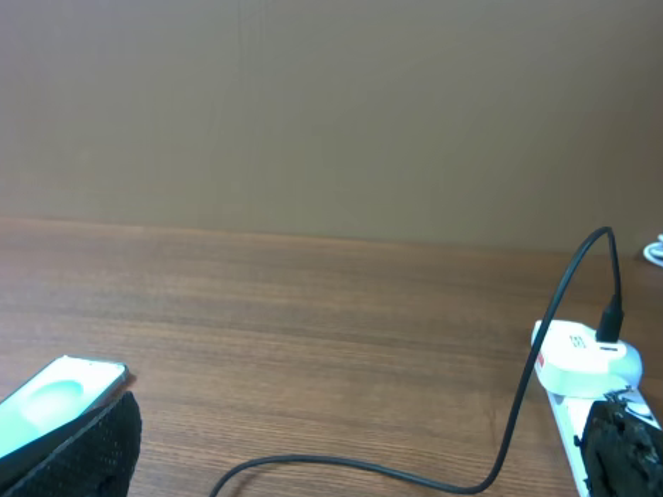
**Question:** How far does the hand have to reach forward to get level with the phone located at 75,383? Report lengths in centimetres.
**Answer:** 21.0 cm

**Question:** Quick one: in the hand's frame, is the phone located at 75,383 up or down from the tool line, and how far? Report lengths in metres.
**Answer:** 0.170 m down

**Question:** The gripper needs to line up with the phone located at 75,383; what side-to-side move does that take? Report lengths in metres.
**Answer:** 0.227 m to the left

